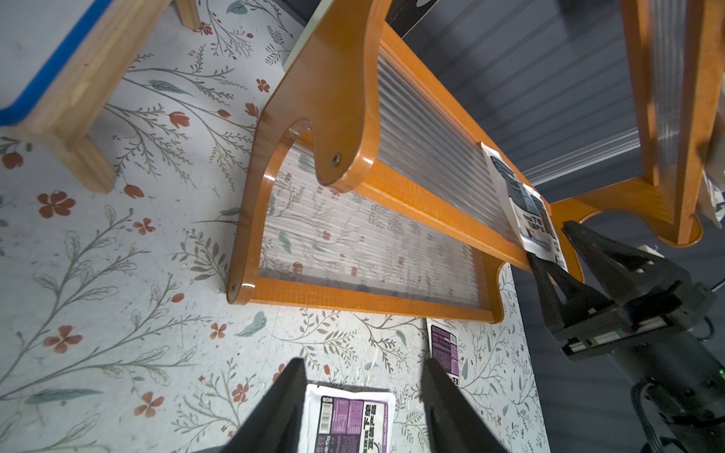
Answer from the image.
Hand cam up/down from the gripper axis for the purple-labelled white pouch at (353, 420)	Down
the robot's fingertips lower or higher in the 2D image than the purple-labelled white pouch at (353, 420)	Higher
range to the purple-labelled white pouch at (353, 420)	26 cm
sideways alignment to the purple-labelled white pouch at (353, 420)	Left: 1 cm
